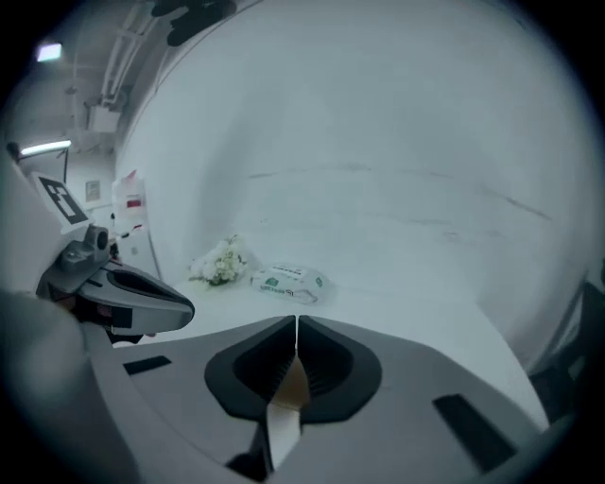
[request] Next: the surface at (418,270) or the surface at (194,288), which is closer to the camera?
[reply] the surface at (418,270)
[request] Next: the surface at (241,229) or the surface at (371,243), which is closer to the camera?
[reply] the surface at (371,243)
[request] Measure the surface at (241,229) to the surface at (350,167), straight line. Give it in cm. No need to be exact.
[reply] 38 cm
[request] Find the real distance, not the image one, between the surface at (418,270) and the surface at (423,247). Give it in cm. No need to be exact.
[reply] 6 cm
